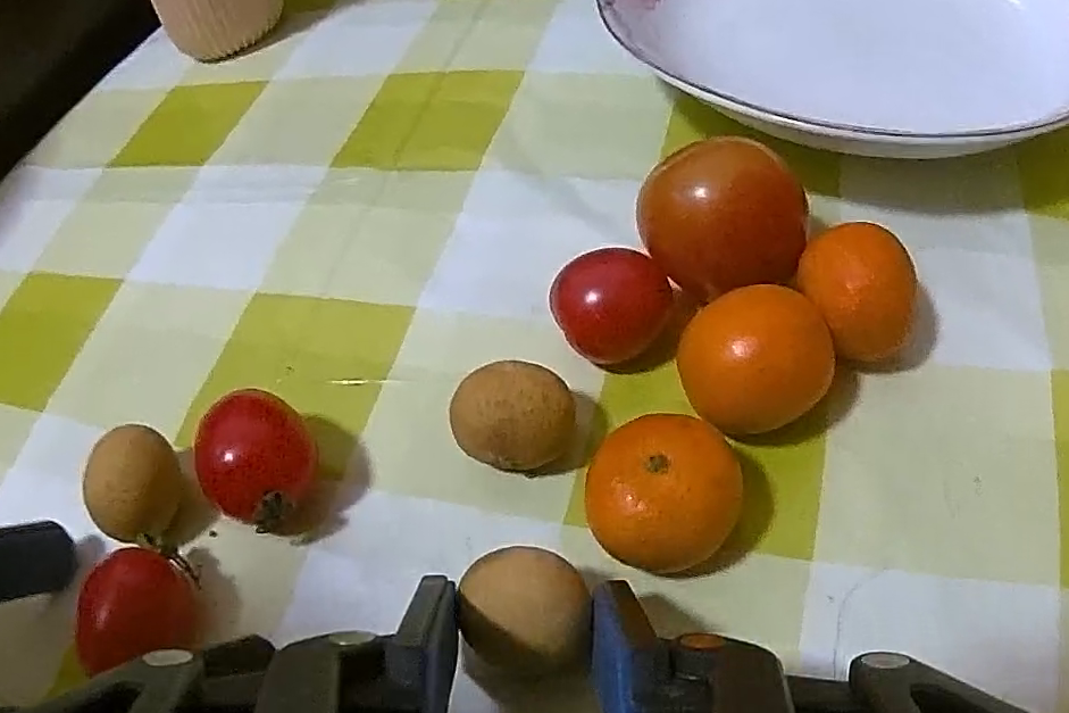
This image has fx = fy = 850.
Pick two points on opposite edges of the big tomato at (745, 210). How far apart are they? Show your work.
Real size: about 4.2 cm
Opposite edges: (639, 237), (806, 196)
Apparent size = sqrt((806 - 639)^2 + (237 - 196)^2) = 172 px
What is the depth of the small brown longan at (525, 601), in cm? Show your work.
Real size: about 2.3 cm
Opposite edges: (525, 546), (525, 680)
Apparent size = 680 - 546 = 134 px
Distance from the camera = focal length * real size / apparent size = 850 * 2.3 / 134 = 14.6 cm
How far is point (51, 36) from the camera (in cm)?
37.0
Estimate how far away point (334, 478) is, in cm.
20.8
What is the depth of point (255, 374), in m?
0.23
